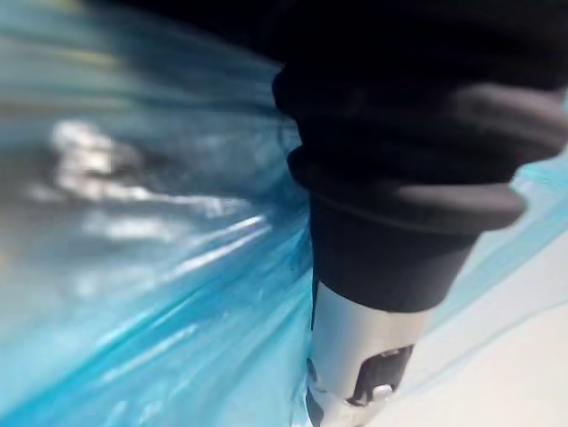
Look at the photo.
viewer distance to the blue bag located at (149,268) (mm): 100
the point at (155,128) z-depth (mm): 101
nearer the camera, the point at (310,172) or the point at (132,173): point at (310,172)
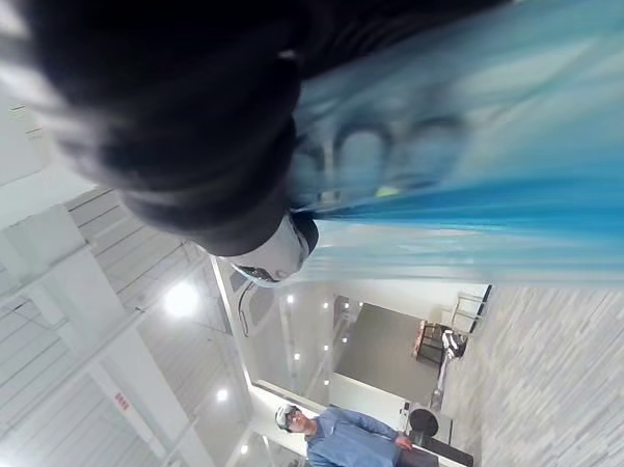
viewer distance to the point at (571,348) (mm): 1770
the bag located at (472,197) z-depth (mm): 90
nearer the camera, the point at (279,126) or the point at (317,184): point at (279,126)
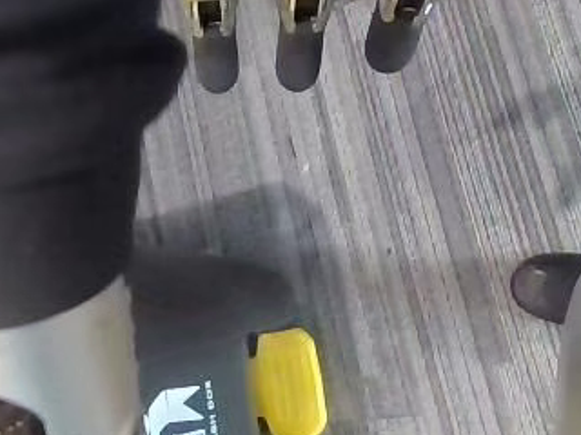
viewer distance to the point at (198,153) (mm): 782
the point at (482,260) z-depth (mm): 628
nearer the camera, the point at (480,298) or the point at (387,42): point at (387,42)
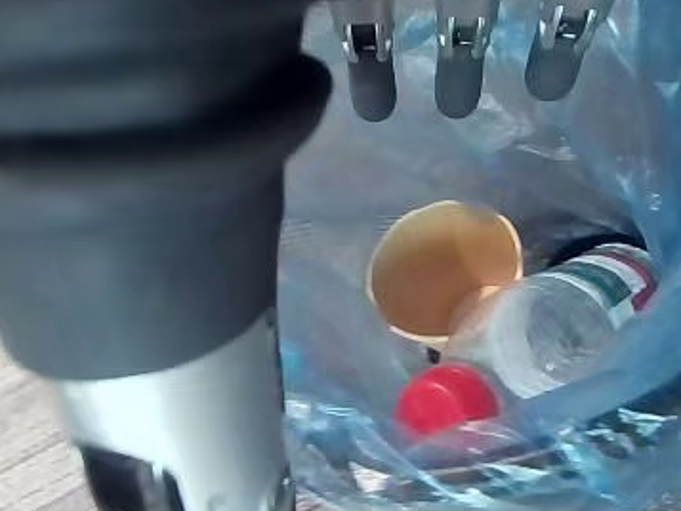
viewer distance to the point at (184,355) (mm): 71
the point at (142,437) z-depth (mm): 75
